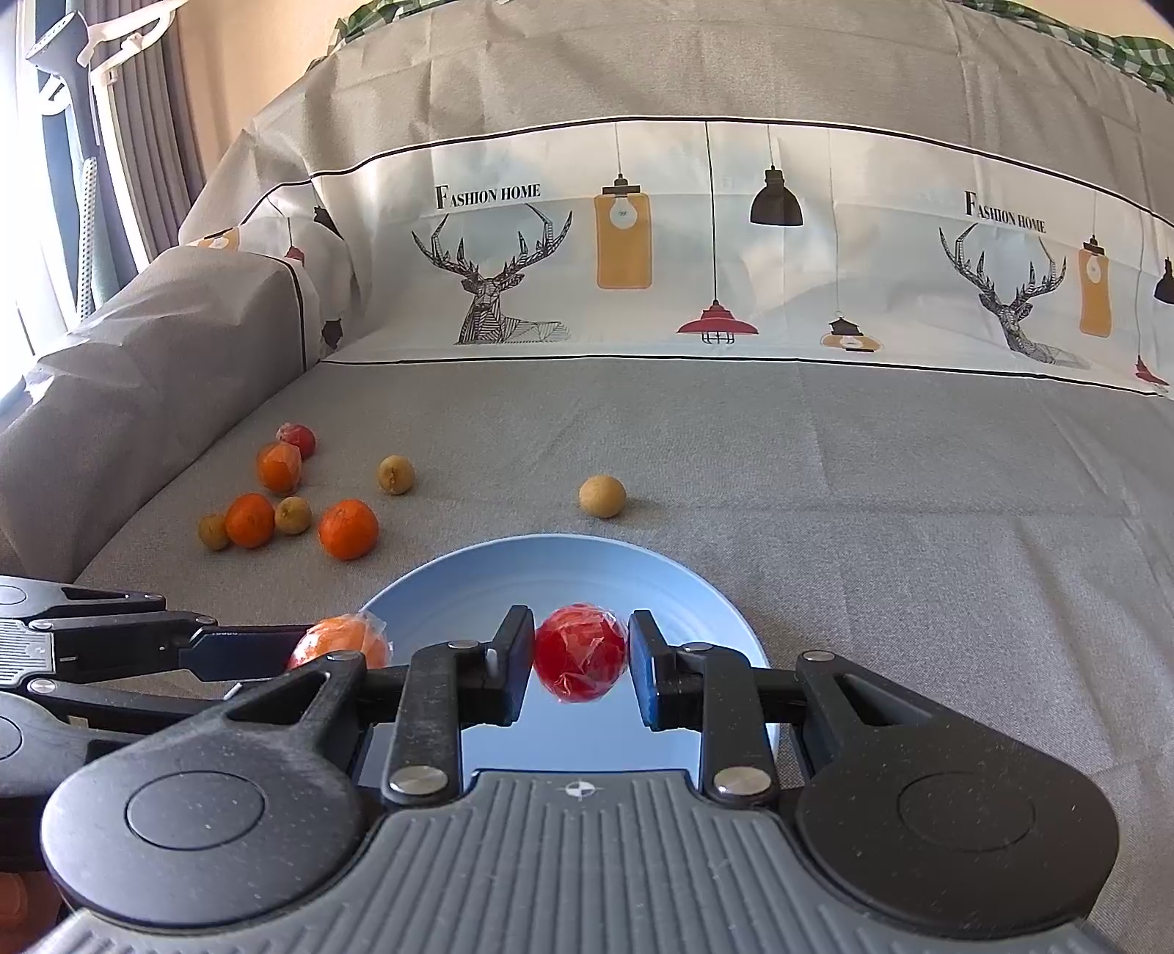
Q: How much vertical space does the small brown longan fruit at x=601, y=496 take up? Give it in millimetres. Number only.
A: 18
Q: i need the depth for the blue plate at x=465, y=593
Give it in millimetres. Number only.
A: 276
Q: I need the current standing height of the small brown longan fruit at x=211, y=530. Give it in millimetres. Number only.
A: 29
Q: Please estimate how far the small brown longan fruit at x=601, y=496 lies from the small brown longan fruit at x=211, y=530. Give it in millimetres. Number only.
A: 272
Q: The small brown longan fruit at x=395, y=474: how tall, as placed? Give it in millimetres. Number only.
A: 22
